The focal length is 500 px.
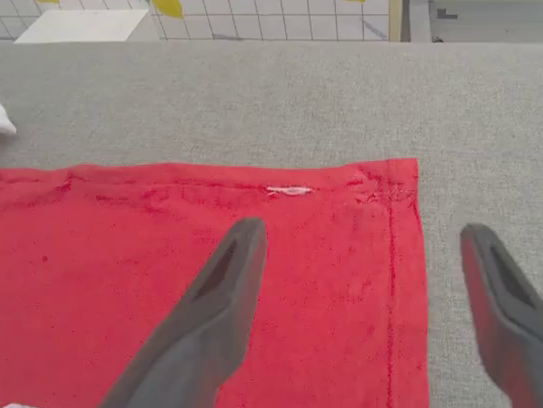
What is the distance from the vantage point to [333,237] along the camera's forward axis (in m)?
0.266

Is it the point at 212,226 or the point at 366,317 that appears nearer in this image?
the point at 366,317

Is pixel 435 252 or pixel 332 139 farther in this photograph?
pixel 332 139

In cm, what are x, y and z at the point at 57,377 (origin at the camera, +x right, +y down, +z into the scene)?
(-9.7, 7.9, 24.6)

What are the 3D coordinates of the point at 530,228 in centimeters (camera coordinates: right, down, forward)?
(14.0, 1.3, 25.5)

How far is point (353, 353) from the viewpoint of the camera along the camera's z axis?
8.84 inches

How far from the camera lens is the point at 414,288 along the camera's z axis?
0.789 ft

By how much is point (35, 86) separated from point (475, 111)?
0.342 m

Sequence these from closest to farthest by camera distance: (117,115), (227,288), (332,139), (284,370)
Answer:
(227,288) → (284,370) → (332,139) → (117,115)

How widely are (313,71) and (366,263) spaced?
0.632 ft

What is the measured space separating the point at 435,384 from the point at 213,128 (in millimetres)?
220

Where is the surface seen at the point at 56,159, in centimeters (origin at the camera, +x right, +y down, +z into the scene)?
(-13.9, -3.0, 34.9)

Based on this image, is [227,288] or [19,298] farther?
[19,298]

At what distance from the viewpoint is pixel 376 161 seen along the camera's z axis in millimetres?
294

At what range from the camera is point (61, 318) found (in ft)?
0.869

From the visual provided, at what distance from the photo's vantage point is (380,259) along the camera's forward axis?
254 mm

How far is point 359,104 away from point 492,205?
0.407 feet

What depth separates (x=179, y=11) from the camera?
97.8 centimetres

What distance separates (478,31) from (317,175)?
908mm

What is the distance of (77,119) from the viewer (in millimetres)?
379

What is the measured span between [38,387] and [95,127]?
186 millimetres

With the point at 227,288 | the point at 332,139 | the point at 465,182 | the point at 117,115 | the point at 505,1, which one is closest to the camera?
the point at 227,288

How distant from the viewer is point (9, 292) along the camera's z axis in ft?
0.920
